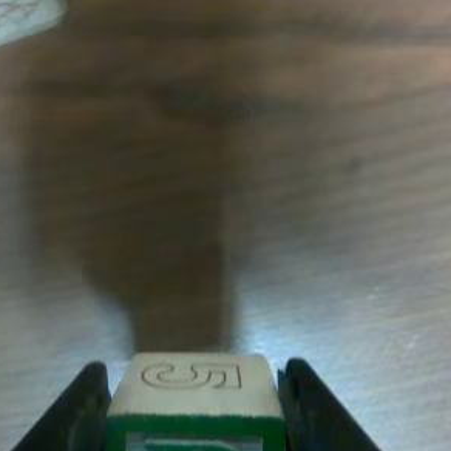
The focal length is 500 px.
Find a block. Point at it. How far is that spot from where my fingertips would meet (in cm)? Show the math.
Where the fingertips would meet: pixel (179, 393), depth: about 9.5 cm
Block: pixel (196, 436), depth: about 7.8 cm
Ahead = object depth - fingertip depth = 7.8 - 9.5 = -1.7 cm
Right of the fingertips: about 0.3 cm
Down from the fingertips: about 0.1 cm
Distance = sqrt(ahead^2 + right^2 + down^2) = sqrt((-1.7)^2 + 0.3^2 + 0.1^2) = 1.7 cm
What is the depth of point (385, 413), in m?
0.140
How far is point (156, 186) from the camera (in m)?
0.131
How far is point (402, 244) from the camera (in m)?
0.136
